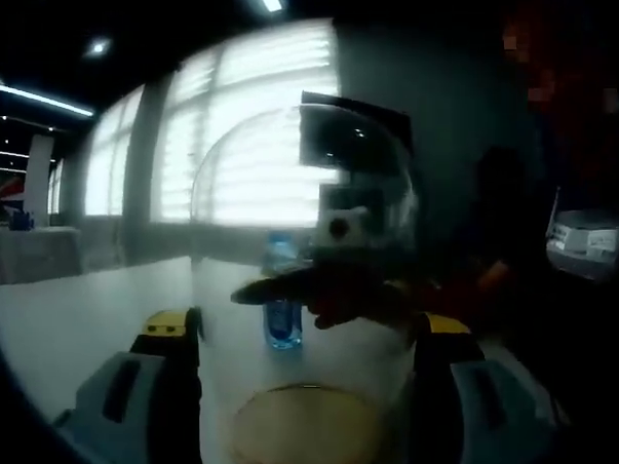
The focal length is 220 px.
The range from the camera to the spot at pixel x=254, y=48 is 1.36 metres.
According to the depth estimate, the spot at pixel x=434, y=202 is 1.07 metres from the camera.
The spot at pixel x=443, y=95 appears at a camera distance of 1.03 metres.
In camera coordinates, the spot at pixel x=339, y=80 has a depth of 1.23 metres.
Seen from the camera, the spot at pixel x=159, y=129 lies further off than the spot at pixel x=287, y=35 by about 0.30 metres.
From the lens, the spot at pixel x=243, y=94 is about 1.38 metres away.
